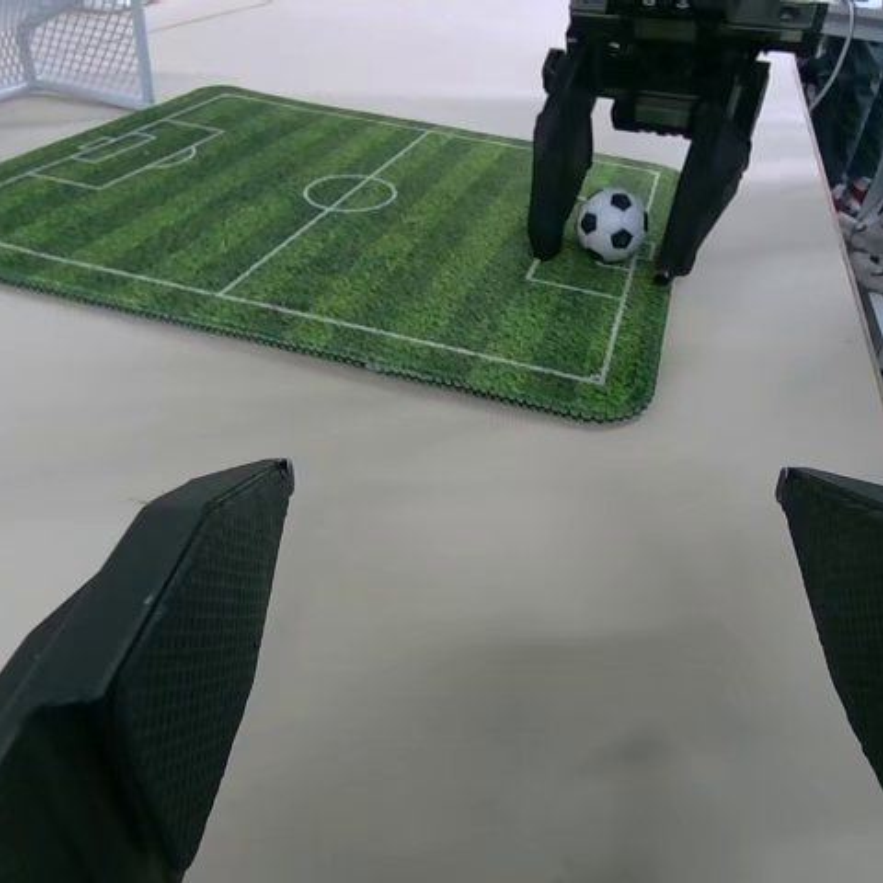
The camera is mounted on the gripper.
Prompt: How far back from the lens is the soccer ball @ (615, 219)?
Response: About 228mm.

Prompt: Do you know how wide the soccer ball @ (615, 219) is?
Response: About 23mm.

